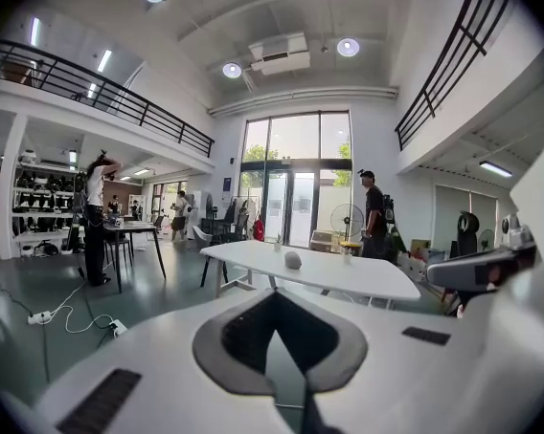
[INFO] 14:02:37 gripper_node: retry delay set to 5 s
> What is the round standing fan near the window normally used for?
Blowing air to cool people
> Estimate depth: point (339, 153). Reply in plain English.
From the viewpoint of this photo, point (339, 153) is 3.65 m away.
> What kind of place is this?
It is a bright, high-ceilinged indoor workspace with a balcony above and tall windows at the back.
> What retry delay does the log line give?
5 s
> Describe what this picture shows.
A wide view of a large white room with people standing around, a white table in the middle, shelves on the left and tall glass doors at the back.
